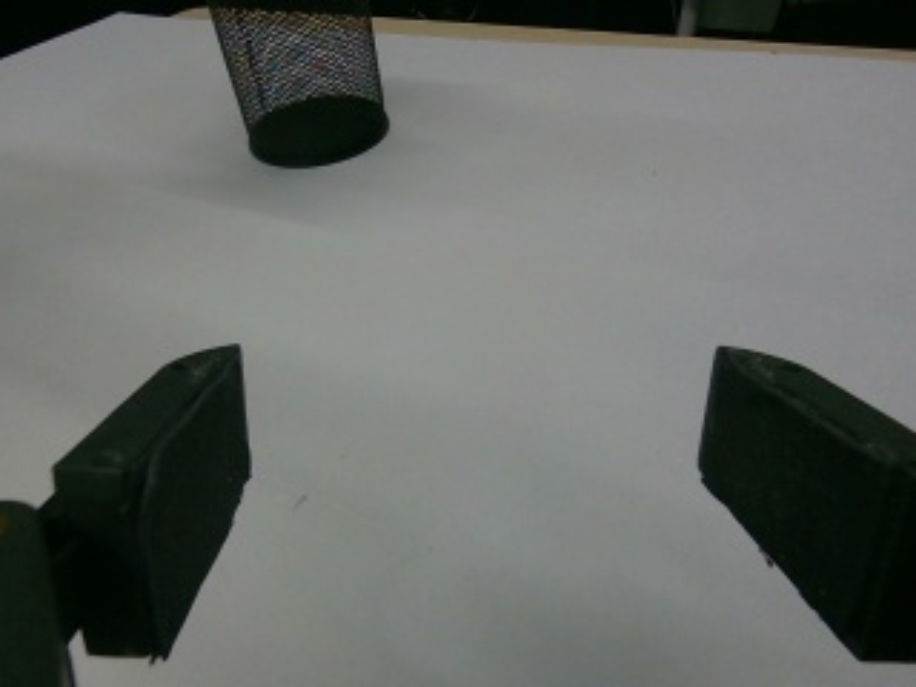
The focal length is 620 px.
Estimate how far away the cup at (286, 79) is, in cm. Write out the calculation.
Physical span: about 7.5 cm
Opposite edges: (234, 88), (375, 65)
Span in the image = sqrt((375 - 234)^2 + (88 - 65)^2) = 143 px
Depth = focal length * physical span / span in the image = 620 * 7.5 / 143 = 32.5 cm
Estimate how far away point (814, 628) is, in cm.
14.6
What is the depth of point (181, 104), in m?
0.426
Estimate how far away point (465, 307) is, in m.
0.242
